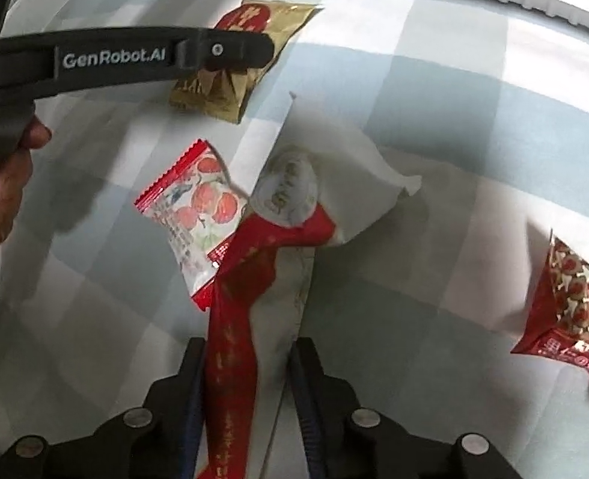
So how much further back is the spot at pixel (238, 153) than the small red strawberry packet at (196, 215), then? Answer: Around 2.2 cm deeper.
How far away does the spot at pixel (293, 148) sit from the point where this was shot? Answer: Roughly 11.0 cm from the viewpoint.
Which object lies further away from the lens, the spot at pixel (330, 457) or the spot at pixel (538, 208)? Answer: The spot at pixel (538, 208) is further.
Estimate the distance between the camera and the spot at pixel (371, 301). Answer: 12.9 cm or so.
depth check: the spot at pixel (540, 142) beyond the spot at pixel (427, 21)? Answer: no
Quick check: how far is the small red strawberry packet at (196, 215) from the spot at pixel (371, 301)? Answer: I'd say 7.7 cm.
